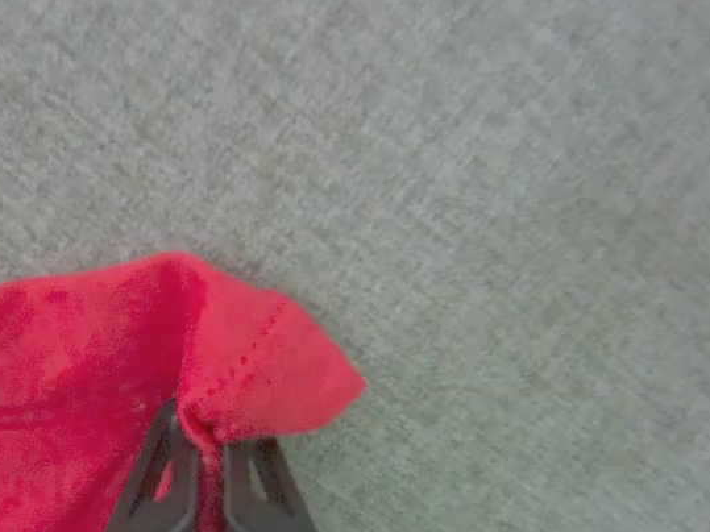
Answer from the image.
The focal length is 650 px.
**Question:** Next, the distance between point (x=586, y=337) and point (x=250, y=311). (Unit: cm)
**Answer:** 5.5 cm

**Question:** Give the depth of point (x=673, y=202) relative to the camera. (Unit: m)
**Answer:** 0.114 m

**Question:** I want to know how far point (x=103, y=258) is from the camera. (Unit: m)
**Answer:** 0.088 m

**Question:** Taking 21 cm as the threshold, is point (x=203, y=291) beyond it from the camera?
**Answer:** No

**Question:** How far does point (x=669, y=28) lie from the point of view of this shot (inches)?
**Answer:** 4.4 in

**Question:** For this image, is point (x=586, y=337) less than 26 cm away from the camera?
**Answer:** Yes

